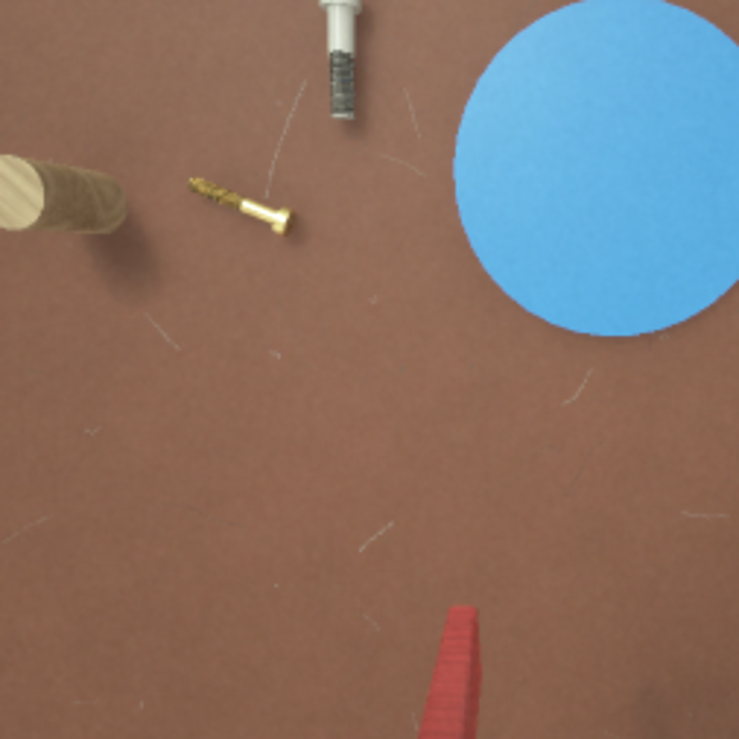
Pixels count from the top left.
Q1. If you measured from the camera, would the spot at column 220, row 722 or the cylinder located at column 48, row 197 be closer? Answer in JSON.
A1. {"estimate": "cylinder located at column 48, row 197"}

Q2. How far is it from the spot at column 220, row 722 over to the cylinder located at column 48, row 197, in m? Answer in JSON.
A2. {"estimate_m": 0.198}

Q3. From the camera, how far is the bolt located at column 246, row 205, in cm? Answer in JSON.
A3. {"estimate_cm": 25.4}

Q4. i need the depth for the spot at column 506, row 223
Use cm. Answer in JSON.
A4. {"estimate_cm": 23.4}

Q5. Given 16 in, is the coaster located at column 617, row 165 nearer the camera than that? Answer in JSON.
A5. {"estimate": true}

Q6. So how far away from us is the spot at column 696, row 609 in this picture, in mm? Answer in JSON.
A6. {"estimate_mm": 238}

